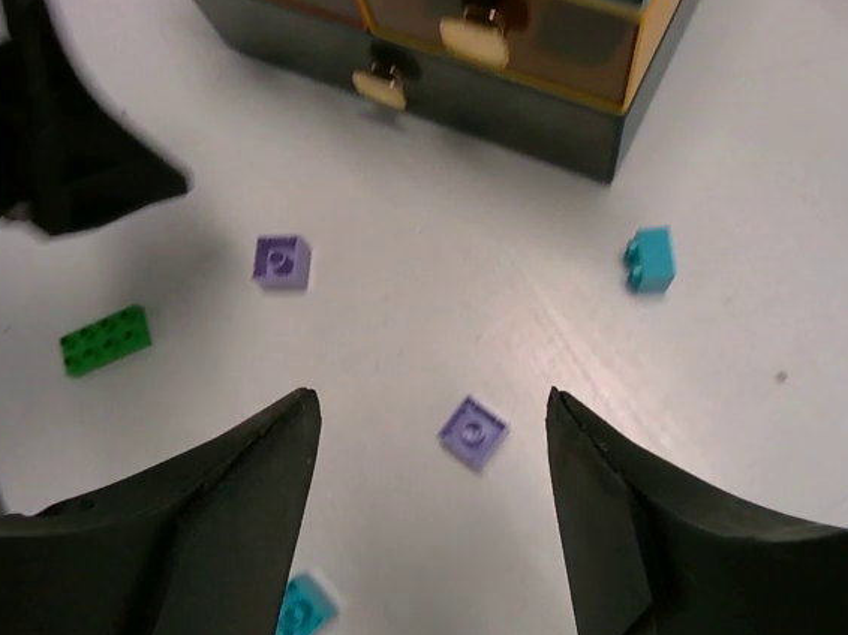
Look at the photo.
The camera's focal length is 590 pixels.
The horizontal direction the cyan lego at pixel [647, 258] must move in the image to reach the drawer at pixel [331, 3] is left.
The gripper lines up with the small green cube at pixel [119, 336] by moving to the left.
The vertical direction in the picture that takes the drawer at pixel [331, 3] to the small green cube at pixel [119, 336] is down.
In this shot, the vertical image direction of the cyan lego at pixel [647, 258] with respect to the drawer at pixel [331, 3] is down.
